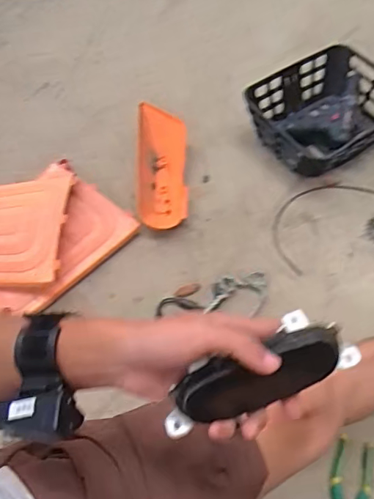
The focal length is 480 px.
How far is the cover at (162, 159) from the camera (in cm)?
109.0
